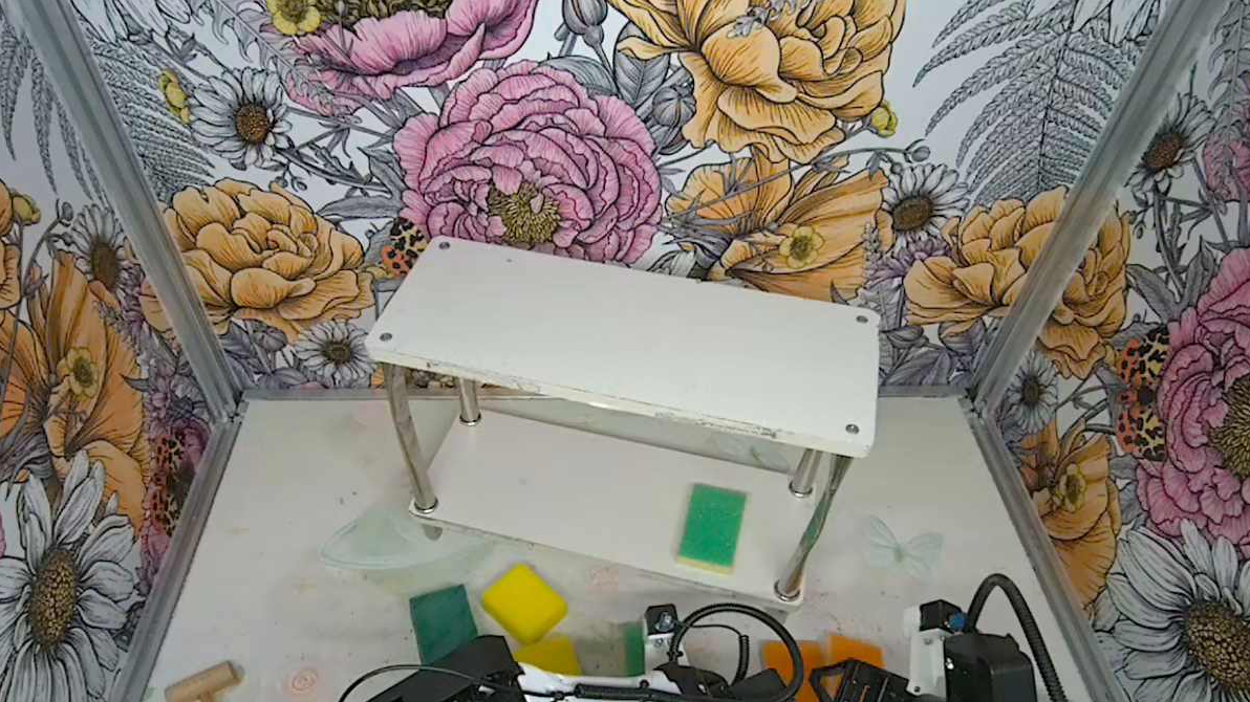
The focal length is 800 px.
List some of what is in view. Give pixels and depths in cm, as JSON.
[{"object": "small wooden mallet", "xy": [184, 688], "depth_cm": 91.0}]
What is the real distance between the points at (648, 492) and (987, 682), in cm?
49.6
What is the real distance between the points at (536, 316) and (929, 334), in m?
0.700
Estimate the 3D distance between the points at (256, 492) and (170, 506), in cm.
12.2
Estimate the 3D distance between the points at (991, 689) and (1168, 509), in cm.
47.6
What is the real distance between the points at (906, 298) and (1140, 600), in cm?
49.9
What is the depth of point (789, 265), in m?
1.115
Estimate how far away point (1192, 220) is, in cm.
87.5
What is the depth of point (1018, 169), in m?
1.013
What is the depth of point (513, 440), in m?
1.131
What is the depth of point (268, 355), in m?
1.241
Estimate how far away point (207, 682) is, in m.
0.914
